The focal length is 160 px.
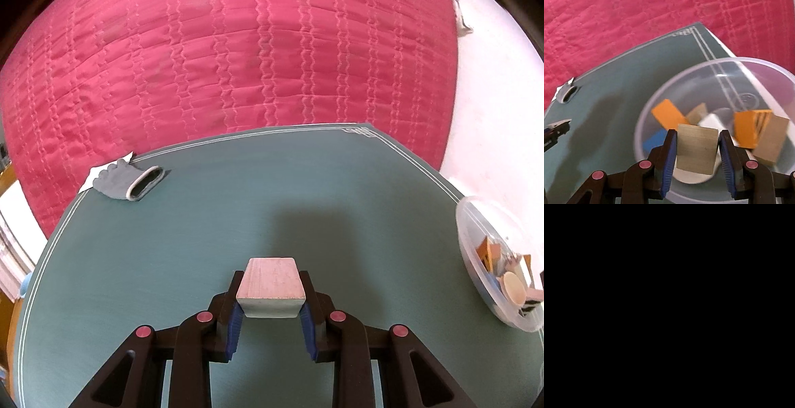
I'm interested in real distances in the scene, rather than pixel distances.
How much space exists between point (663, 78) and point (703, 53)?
11.5 centimetres

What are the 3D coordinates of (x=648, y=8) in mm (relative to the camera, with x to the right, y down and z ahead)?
(-97, -357, 548)

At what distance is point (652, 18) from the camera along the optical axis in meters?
0.573

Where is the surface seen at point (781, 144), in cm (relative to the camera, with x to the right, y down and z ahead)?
(11.8, 4.8, 13.7)

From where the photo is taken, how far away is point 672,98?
0.265 meters

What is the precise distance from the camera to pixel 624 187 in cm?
6.3

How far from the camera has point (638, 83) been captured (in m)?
0.390

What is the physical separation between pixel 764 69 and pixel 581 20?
27.40 inches

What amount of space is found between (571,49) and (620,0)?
322 mm

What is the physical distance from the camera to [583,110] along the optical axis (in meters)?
0.415

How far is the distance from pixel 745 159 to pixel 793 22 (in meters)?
0.851

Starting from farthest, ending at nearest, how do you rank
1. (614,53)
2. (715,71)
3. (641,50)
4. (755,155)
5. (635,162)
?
(614,53) > (641,50) > (715,71) > (635,162) > (755,155)

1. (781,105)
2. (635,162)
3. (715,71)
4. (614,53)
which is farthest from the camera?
(614,53)

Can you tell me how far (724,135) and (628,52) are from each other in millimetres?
590

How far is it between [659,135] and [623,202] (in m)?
0.154

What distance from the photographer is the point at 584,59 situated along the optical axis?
65.4 cm

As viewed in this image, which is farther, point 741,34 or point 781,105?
point 741,34

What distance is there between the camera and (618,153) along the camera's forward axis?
0.811 feet

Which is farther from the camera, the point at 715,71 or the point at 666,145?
the point at 715,71

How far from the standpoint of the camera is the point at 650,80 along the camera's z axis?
37.3 cm

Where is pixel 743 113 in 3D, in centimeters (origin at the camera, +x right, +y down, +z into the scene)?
(8.1, 1.4, 16.4)

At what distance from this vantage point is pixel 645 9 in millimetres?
548

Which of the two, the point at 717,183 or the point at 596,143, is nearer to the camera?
the point at 717,183
